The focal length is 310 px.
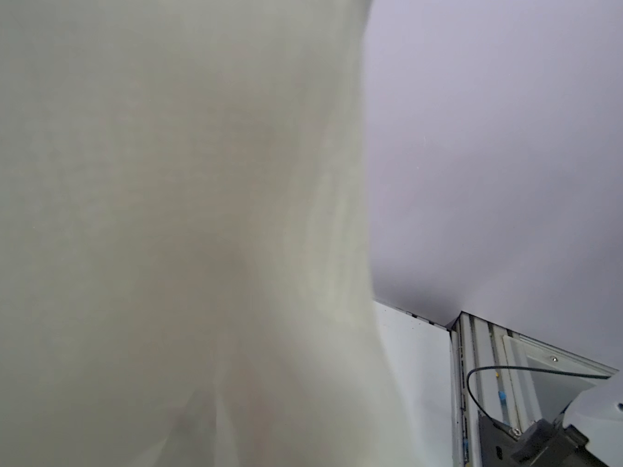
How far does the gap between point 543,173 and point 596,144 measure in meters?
0.059

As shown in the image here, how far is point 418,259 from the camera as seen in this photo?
0.630m

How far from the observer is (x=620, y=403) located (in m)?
0.263

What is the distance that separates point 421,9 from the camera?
1.520ft

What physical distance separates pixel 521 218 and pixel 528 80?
190 mm

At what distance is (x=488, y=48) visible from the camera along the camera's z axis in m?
0.466

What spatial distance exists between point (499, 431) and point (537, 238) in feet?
0.902

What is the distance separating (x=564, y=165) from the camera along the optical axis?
1.658ft

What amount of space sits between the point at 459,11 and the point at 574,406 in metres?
0.437

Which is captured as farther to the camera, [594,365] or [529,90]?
[594,365]

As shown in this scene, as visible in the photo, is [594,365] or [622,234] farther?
[594,365]

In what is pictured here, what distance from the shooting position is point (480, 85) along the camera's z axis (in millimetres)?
486

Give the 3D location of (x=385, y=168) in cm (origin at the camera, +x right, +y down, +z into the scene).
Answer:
(12.1, -10.7, 57.3)

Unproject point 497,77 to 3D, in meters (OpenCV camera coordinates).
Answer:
(0.247, -0.200, 0.477)

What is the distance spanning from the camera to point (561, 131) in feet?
1.599

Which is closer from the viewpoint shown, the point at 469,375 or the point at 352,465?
the point at 352,465

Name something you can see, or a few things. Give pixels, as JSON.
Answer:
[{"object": "laundry bag", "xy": [81, 219]}]

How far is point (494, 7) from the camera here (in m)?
0.445
